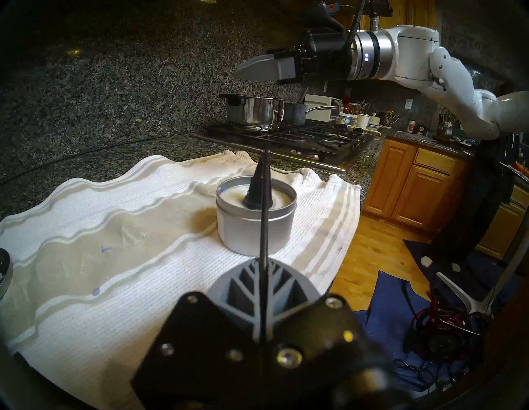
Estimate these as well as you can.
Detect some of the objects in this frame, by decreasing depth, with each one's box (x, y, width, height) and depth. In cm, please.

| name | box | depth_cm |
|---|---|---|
| wooden cabinet | [364, 139, 52, 78] | 168.2 |
| wooden cabinet | [392, 165, 56, 64] | 162.5 |
| white paper cup | [356, 114, 15, 15] | 124.7 |
| blue floor mat | [355, 271, 107, 121] | 98.1 |
| stainless steel pot | [282, 102, 56, 24] | 83.6 |
| stainless steel pot | [219, 94, 65, 37] | 60.8 |
| gas cooktop | [190, 120, 182, 53] | 54.4 |
| black cone | [243, 153, 30, 57] | 17.8 |
| stainless steel pot | [216, 176, 81, 80] | 17.5 |
| striped kitchen towel | [0, 150, 360, 259] | 15.4 |

